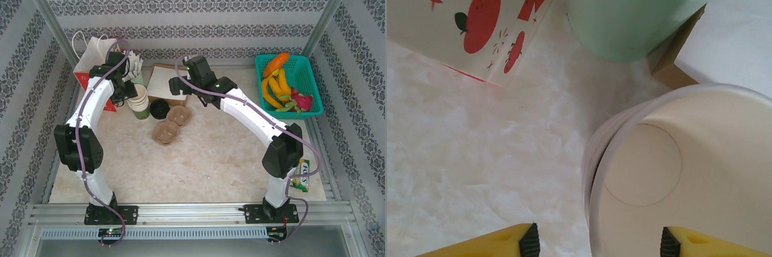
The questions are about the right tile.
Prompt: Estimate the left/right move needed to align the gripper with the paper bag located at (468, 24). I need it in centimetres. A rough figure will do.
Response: 7 cm to the left, more or less.

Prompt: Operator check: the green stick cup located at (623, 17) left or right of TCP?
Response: That's right.

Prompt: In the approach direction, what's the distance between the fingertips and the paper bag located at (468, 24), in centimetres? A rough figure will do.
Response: 7 cm.

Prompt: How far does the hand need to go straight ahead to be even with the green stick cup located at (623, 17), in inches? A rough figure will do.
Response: 4 in from the fingertips.

